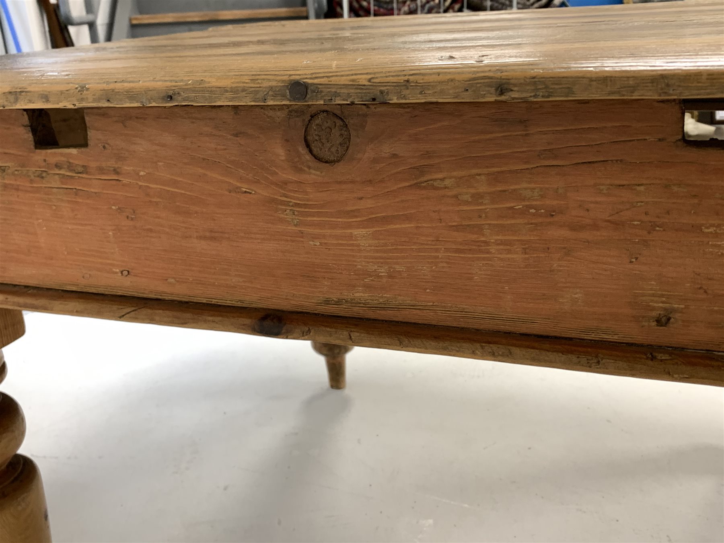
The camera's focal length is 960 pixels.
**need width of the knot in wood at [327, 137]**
Just about 33mm.

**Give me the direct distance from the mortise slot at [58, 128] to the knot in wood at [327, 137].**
Straight line: 237mm.

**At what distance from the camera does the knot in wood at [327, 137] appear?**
Its depth is about 604mm.

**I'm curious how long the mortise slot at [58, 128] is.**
Roughly 43mm at its longest.

